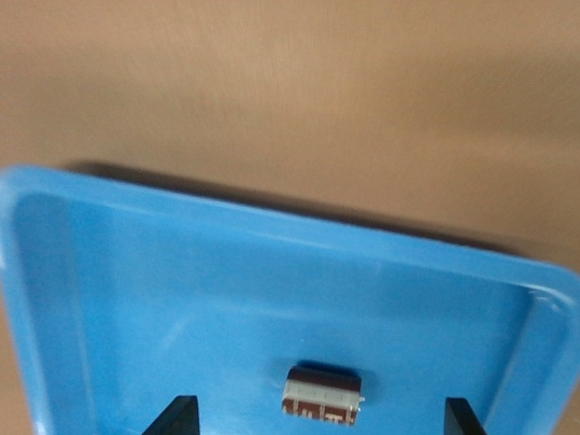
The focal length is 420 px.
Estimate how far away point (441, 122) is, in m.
0.21
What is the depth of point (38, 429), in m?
0.29
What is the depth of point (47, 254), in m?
0.25
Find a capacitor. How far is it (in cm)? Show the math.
Location: (320, 395)
Opposite edges: (285, 386), (362, 400)
Span in pixels = √((362 − 285)² + (400 − 386)²) = 78 px
Real span ≈ 4.9 cm
Depth = focal length × real span ÷ span in pixels = 420 × 4.9 ÷ 78 = 26.4 cm
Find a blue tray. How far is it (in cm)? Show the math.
Location: (538, 322)
Opposite edges: (10, 324), (554, 426)
Span in pixels = √((554 − 10)² + (426 − 324)²) = 553 px
Real span ≈ 33.2 cm
Depth = focal length × real span ÷ span in pixels = 420 × 33.2 ÷ 553 = 25.2 cm
